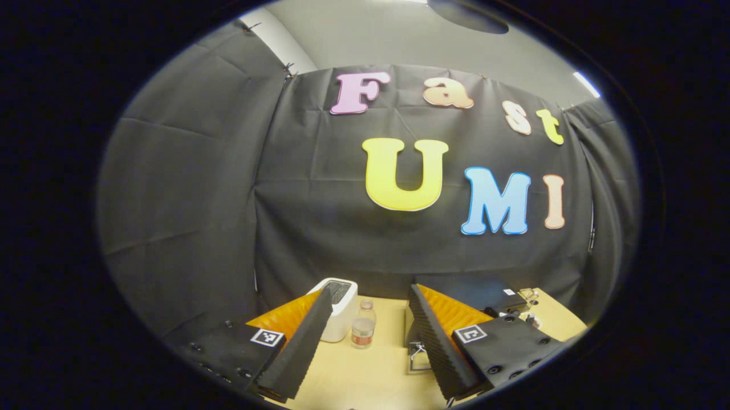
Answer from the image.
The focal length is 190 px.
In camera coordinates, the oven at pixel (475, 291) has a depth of 0.432 meters.
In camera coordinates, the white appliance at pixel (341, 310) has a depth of 0.407 meters.
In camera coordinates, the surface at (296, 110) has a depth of 0.786 meters.
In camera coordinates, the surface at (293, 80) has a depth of 0.787 meters.
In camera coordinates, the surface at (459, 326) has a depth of 0.077 meters.
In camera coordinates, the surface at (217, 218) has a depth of 0.490 meters.
